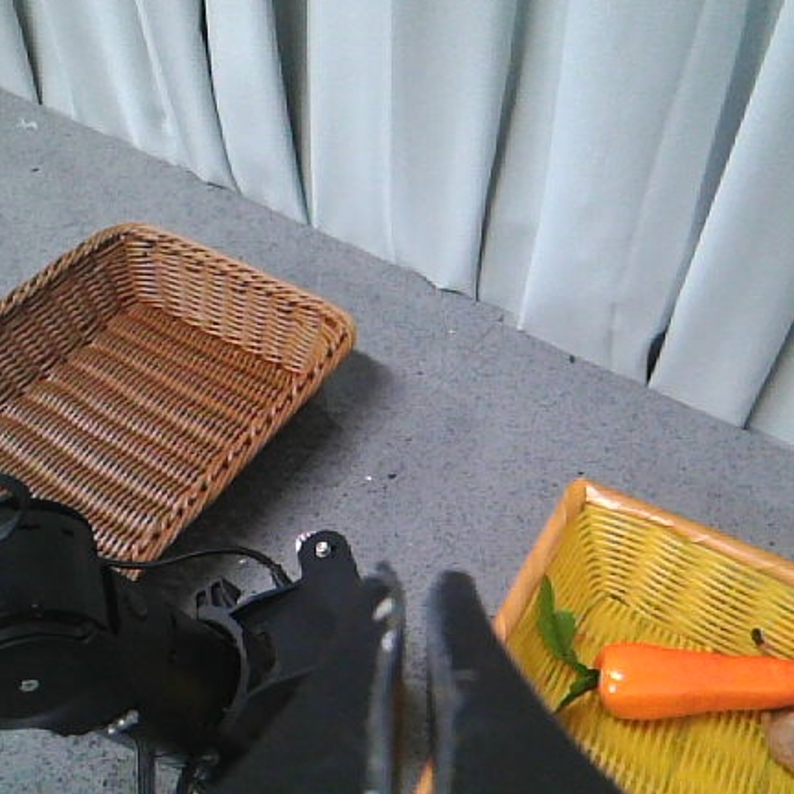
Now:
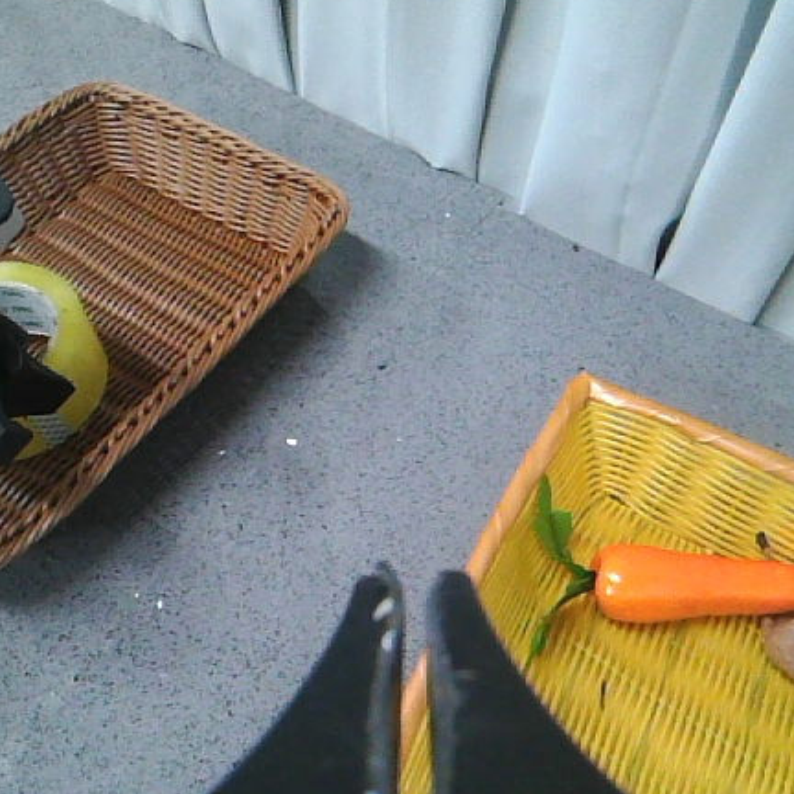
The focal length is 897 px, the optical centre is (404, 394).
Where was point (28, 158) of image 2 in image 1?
[63, 293]
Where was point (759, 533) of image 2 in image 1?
[755, 630]
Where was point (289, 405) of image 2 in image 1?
[305, 514]
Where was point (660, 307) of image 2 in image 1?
[654, 414]
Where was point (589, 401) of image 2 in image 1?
[585, 505]
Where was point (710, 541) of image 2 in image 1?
[708, 638]
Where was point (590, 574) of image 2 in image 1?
[593, 672]
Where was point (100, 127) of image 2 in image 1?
[129, 263]
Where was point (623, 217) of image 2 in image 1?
[614, 331]
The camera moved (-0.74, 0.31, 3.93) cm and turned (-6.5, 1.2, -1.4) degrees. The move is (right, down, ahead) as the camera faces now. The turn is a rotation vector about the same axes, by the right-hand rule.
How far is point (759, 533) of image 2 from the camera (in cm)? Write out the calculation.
In image 1: (755, 630)
Lens distortion: small
Corrected for the turn = (755, 630) rotated by (6.5, -1.2, 1.4) degrees = (721, 530)
Disparity in x = 721 - 759 = -38 px
Pixels from centre = 721 - 404 = 317 px
Depth = (focal length × move right - pixels from centre × move ahead) / disparity = (897 × (-0.74) - 317 × 3.93) / (-38) = (-663.78 - 1245.81) / (-38) = -1909.59 / (-38) = 50.3 cm
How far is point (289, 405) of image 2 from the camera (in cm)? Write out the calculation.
In image 1: (305, 514)
Lens distortion: small
Corrected for the turn = (305, 514) rotated by (6.5, -1.2, 1.4) degrees = (285, 409)
Disparity in x = 285 - 289 = -4 px, too small to triangulate
Depth by eye ≈ 57.9 cm
